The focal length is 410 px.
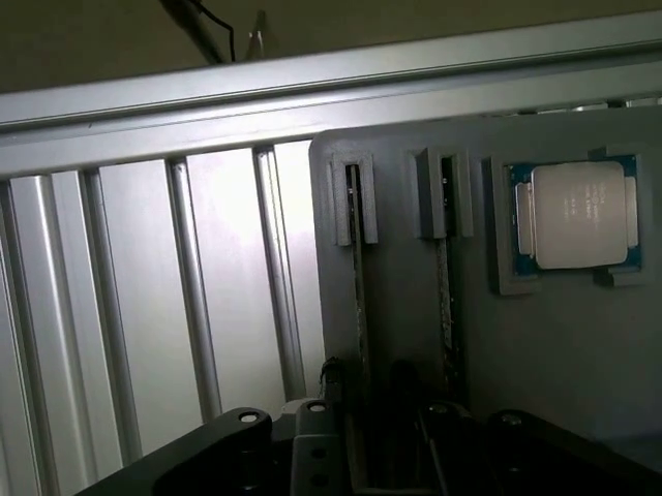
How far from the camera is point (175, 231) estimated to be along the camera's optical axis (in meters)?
0.183

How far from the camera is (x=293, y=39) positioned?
1039mm

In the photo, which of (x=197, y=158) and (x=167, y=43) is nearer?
(x=197, y=158)

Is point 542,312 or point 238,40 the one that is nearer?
point 542,312

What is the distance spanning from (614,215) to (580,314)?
4.4 centimetres

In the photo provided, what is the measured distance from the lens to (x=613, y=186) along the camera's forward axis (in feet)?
0.523

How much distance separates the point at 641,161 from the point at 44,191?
0.255 meters

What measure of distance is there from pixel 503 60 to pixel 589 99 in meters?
0.042

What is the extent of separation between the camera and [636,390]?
0.176 metres

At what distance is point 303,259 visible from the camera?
0.601 feet

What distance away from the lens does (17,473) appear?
0.185m

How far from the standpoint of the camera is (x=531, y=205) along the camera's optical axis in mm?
160

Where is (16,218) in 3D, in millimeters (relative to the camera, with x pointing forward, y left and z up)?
(183, 143, 15)

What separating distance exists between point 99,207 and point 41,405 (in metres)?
0.095

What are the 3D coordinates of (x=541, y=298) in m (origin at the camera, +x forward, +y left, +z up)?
(0.174, -0.091, -0.020)

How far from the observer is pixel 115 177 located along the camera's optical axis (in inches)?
7.15

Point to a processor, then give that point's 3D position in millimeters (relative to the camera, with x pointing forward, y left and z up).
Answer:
(579, 215), at (160, -99, 15)

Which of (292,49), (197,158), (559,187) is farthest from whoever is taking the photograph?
(292,49)
